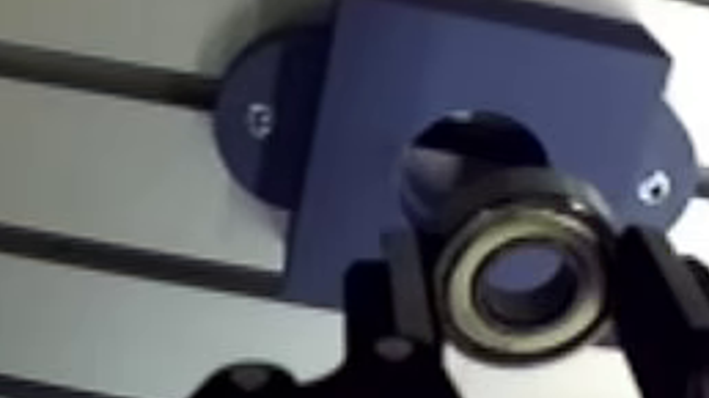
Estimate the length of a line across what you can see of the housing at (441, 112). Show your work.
Physical span ~ 10.5 cm
Edges: (224, 164), (670, 58)
Span in the image = sqrt((670 - 224)**2 + (164 - 58)**2) = 458 px
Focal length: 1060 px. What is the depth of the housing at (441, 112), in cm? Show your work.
Depth = focal length * physical span / span in the image = 1060 * 10.5 / 458 = 24.3 cm
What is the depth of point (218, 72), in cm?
25.0
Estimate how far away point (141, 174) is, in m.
0.26
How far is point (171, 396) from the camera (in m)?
0.29
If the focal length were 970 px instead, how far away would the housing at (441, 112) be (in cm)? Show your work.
Depth = focal length * physical span / span in the image = 970 * 10.5 / 458 = 22.2 cm
